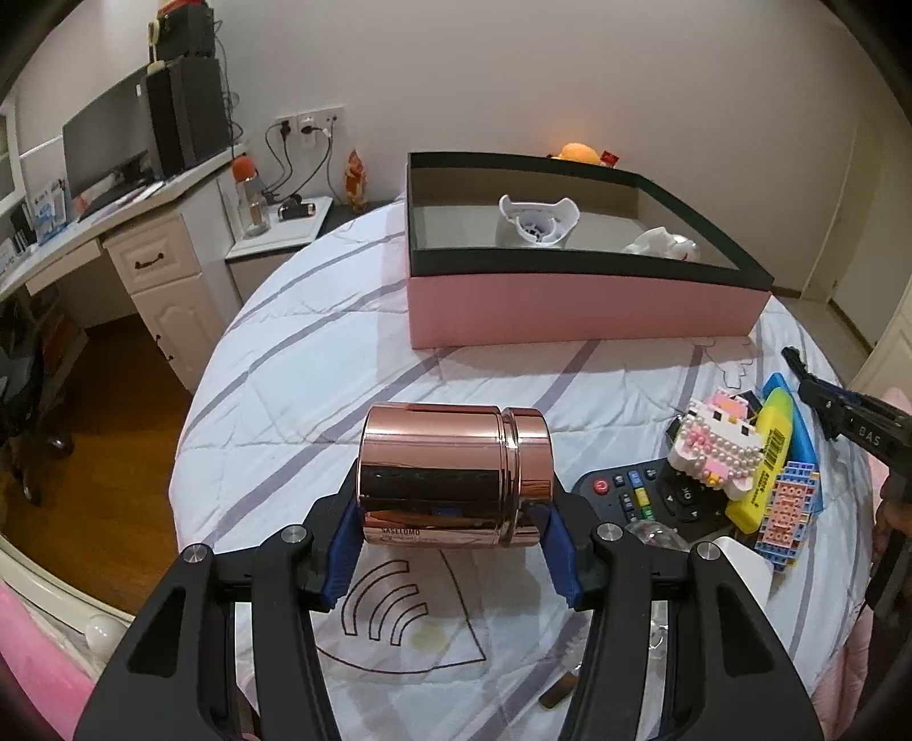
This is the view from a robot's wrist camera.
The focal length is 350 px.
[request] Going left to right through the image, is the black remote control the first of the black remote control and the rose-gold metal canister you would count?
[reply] No
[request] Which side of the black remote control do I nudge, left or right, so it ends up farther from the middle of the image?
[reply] Left
